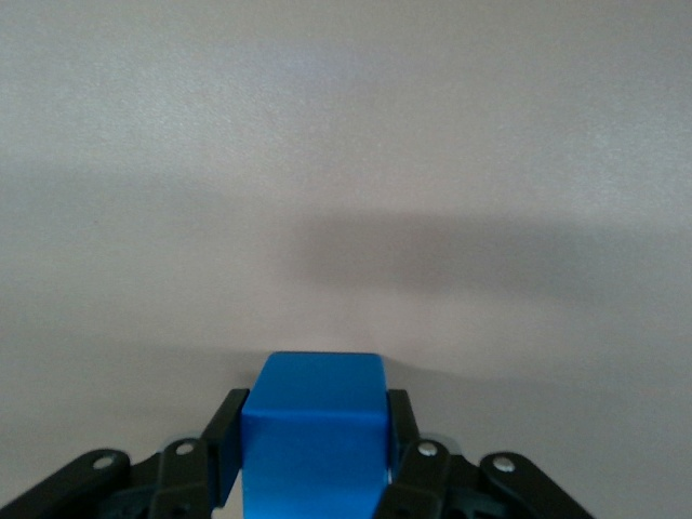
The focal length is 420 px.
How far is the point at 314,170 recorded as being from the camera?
16.8cm

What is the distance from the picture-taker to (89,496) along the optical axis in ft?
0.317

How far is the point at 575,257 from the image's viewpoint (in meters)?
0.172

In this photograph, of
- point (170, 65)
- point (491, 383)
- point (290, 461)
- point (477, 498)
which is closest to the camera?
point (477, 498)

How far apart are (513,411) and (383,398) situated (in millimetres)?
75

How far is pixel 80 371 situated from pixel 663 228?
10.18 inches

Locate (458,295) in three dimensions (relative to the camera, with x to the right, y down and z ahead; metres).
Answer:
(0.046, 0.015, 0.176)

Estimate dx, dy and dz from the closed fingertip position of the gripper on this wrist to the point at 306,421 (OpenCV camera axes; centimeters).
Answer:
(-0.3, -0.6, -2.4)

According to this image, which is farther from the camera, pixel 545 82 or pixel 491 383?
pixel 491 383

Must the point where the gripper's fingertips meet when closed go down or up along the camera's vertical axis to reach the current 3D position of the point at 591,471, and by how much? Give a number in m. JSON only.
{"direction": "down", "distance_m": 0.038}

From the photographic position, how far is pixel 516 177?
0.545 ft

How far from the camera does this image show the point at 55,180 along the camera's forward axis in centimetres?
17.2

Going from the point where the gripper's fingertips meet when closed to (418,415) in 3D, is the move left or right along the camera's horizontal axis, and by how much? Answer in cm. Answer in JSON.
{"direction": "right", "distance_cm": 4.2}

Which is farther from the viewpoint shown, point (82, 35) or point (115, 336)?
point (115, 336)

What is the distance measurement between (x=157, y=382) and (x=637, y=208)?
218mm

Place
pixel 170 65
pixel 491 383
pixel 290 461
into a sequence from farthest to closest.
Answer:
pixel 491 383
pixel 170 65
pixel 290 461

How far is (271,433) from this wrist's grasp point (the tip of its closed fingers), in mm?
29

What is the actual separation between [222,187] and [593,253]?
0.155 m

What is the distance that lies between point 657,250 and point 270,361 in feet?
0.544

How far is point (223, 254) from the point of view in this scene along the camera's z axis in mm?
176

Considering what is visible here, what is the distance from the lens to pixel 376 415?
0.454 ft

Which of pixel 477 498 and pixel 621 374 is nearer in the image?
pixel 477 498

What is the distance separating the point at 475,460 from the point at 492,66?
16.9 centimetres

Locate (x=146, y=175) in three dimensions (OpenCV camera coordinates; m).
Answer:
(-0.083, -0.035, 0.170)

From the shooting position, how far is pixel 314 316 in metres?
0.180

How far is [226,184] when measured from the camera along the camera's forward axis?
17.0cm

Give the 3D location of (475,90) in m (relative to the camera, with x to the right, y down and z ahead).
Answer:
(0.049, -0.066, 0.160)
